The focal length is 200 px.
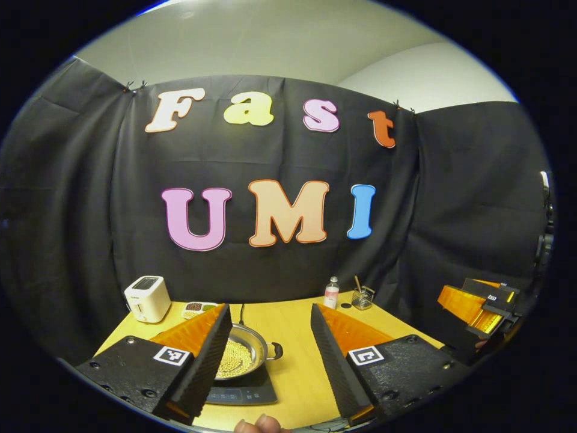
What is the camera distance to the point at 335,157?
2.819 ft

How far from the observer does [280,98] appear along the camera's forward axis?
2.582 feet

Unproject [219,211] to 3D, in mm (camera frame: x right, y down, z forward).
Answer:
(-275, -24, 735)

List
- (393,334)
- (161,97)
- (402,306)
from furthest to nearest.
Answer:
(402,306) → (161,97) → (393,334)

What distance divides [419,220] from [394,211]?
0.179 meters

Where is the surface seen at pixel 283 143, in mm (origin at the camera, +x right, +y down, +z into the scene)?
(-15, -372, 806)

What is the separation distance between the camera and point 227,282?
754mm

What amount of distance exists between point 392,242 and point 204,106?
1268 mm

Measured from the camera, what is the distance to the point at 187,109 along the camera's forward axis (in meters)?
0.669

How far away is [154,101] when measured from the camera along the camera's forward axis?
61.5 centimetres

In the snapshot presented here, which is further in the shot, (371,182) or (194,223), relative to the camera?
(371,182)

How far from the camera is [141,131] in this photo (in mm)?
613

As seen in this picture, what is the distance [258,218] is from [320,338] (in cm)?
68.8

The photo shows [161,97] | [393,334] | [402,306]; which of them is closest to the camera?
[393,334]

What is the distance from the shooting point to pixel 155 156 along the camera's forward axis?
0.644 metres

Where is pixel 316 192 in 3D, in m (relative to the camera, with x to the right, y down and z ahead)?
(0.125, -0.123, 0.844)

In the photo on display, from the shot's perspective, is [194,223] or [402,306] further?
[402,306]

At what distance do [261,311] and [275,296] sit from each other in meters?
0.121

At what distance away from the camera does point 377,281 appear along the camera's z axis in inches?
39.20

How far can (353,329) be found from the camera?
95 mm

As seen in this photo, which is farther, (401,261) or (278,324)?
(401,261)

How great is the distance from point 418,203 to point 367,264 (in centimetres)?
49.1

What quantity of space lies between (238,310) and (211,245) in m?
0.343
